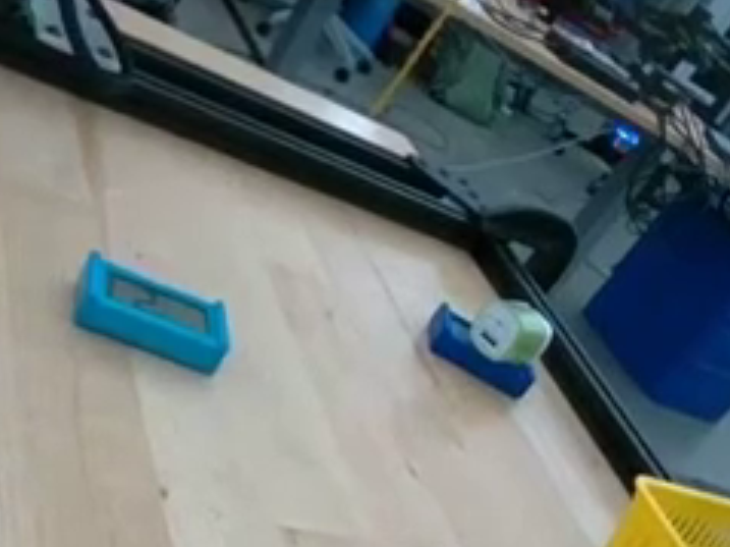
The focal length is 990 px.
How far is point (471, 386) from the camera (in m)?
0.55
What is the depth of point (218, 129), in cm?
59.2
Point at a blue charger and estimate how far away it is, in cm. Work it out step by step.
Pixel: (132, 310)
Edge pixels: (80, 285), (226, 346)
Size in the image = sqrt((226 - 80)^2 + (346 - 285)^2) = 158 px
Physical size ≈ 6.3 cm
Depth = focal length * physical size / size in the image = 990 * 6.3 / 158 = 39.5 cm
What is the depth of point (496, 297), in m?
0.67
